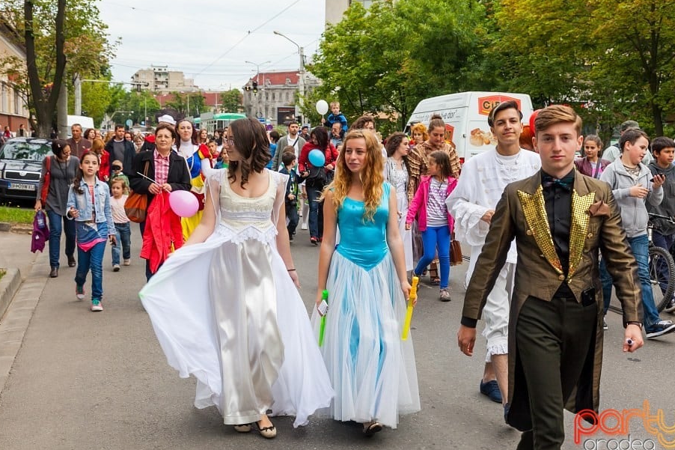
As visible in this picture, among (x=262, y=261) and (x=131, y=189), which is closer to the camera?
(x=262, y=261)

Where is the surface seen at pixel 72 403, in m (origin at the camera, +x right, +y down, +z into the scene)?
(-1.85, 1.25, 5.57)

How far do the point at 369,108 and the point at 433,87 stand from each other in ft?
38.3

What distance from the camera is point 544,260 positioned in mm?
3521

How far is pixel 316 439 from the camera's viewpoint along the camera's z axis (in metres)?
4.82

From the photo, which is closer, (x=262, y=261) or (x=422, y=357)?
(x=262, y=261)

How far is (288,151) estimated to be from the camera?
13938 millimetres

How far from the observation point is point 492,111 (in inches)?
205

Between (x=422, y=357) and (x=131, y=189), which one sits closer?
(x=422, y=357)

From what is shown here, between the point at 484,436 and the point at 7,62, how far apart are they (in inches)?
1103

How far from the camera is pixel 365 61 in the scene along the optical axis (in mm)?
41198

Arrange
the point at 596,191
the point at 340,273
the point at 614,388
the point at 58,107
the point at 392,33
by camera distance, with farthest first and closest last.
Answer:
the point at 392,33 → the point at 58,107 → the point at 614,388 → the point at 340,273 → the point at 596,191

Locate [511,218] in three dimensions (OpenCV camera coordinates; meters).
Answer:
(0.80, -0.03, 3.65)

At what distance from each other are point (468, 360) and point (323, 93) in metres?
40.2

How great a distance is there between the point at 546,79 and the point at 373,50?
1679cm

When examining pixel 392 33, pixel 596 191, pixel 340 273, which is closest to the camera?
pixel 596 191

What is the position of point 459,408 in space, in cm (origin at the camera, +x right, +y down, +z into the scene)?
(84, 126, 546)

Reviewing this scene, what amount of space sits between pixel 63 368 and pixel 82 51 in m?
20.7

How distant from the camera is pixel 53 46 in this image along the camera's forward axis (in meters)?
27.5

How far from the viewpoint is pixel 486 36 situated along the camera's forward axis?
2962 centimetres

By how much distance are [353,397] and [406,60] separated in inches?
1218

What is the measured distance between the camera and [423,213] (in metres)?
9.40

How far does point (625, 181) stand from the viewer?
7.61 meters
